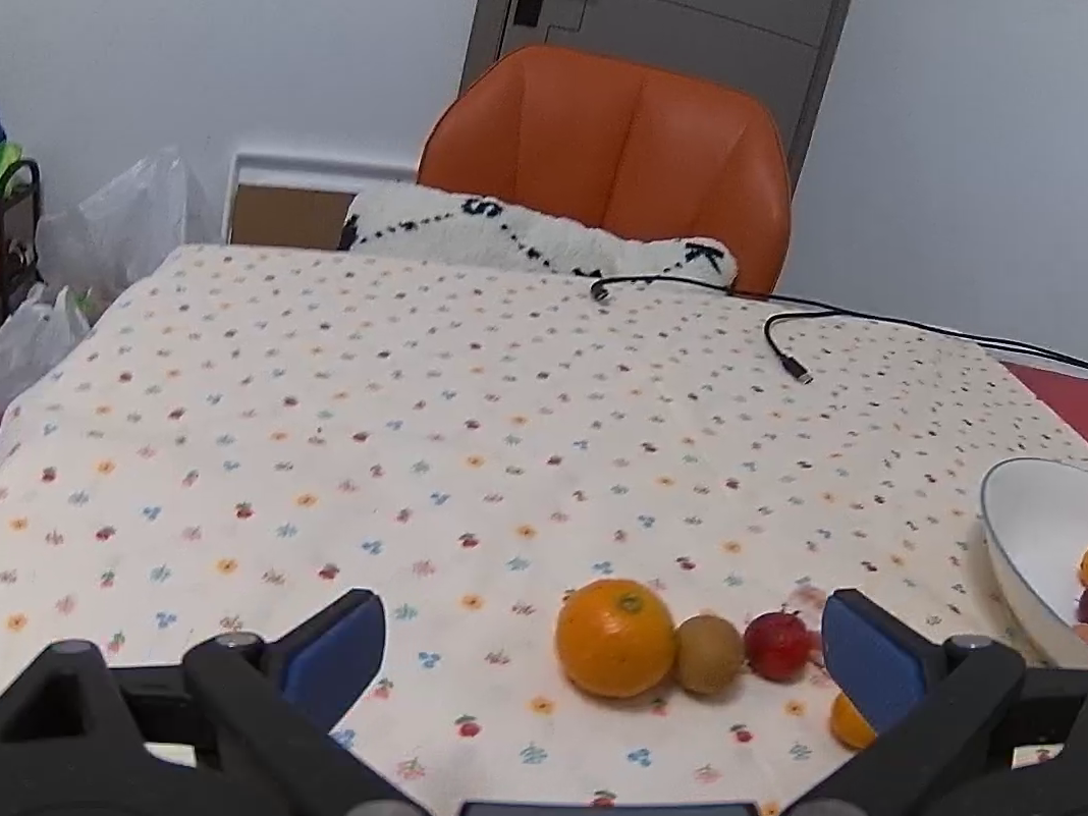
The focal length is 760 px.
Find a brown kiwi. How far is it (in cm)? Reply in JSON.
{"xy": [708, 655], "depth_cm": 23.6}
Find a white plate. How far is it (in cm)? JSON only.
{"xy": [1037, 513], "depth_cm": 37.5}
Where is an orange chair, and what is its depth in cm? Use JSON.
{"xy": [614, 157], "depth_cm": 97.3}
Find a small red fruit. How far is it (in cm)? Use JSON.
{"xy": [777, 645], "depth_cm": 25.3}
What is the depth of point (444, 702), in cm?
21.8
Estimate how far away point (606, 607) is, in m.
0.229
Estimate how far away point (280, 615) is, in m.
0.229
